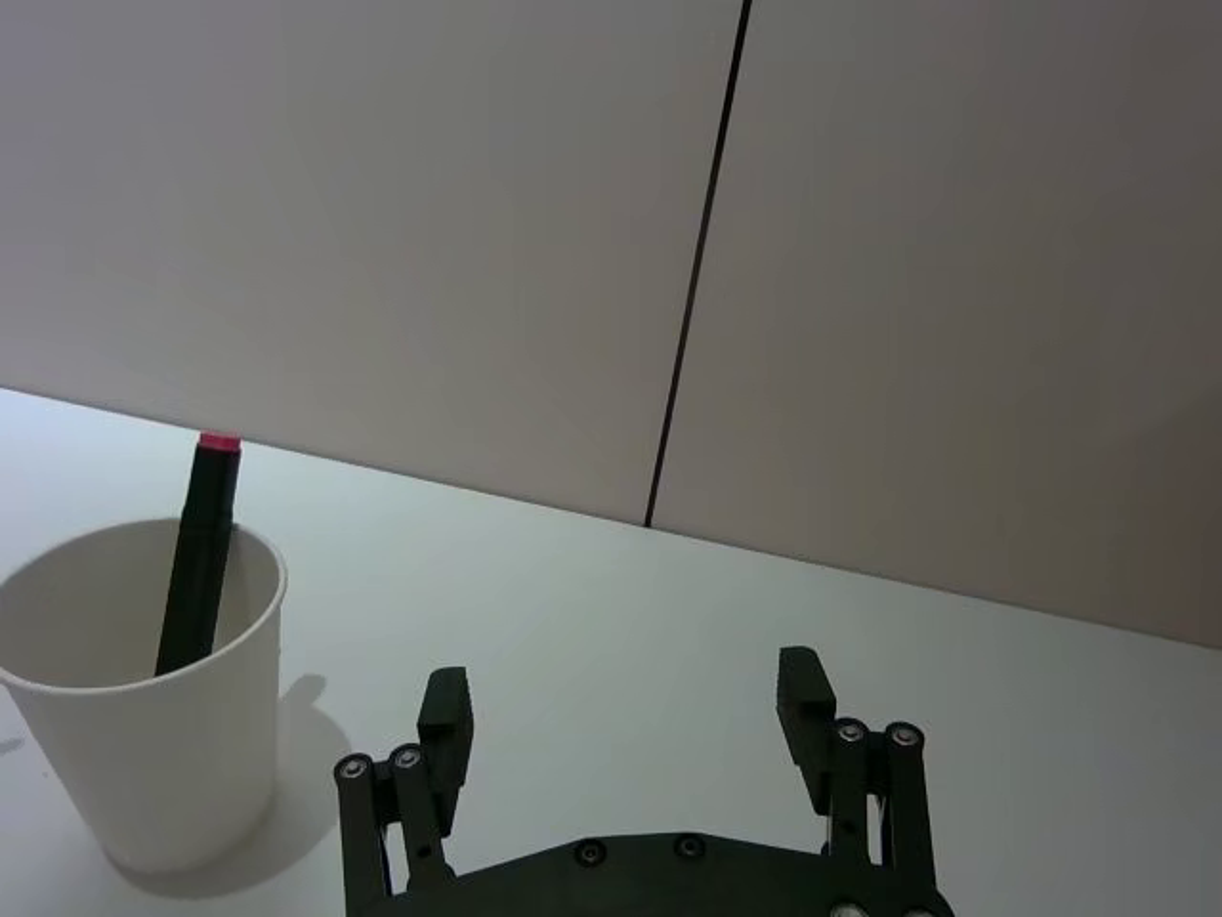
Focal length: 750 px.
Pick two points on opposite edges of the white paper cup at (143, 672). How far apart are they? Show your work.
Actual size ~ 14.7 cm
Edges: (143, 522), (143, 874)
Size in pixels = 874 - 522 = 352 px
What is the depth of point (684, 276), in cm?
49.9
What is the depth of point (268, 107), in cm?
48.1
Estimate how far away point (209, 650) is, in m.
0.31
